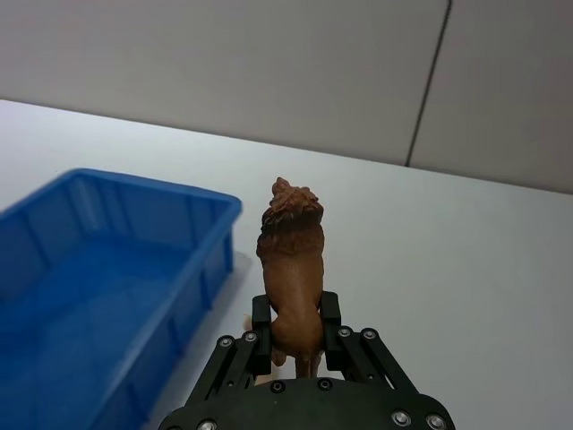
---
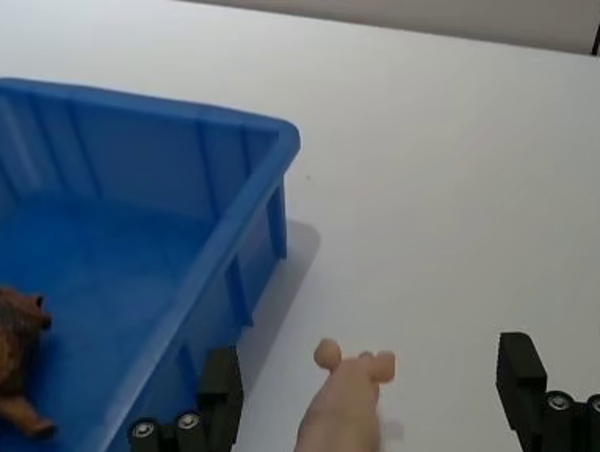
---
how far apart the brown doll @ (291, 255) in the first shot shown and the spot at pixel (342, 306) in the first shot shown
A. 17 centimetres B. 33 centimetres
A
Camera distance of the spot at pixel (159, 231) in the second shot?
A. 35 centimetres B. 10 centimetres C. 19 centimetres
A
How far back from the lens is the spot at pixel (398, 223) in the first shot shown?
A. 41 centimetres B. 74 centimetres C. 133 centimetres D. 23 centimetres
A
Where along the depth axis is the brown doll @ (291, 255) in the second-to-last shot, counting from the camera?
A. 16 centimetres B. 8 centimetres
A
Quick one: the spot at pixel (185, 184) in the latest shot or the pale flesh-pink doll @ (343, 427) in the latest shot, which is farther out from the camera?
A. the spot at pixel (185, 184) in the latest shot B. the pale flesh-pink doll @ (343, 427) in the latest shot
A
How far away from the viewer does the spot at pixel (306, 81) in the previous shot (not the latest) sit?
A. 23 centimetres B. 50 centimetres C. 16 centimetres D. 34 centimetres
B
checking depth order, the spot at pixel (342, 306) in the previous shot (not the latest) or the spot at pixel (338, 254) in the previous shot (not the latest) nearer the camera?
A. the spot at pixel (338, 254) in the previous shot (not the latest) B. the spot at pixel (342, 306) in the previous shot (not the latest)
B
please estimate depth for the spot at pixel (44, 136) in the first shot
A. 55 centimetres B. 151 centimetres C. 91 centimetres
A
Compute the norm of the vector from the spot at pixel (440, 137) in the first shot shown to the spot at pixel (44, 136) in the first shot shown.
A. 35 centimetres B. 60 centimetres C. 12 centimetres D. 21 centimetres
B
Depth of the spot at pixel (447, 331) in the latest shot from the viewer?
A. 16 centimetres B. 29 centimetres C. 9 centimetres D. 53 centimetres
B
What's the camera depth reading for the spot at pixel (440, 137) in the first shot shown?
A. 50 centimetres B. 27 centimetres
A
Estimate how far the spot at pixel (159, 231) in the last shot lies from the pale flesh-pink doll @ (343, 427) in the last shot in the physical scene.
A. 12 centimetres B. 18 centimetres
B
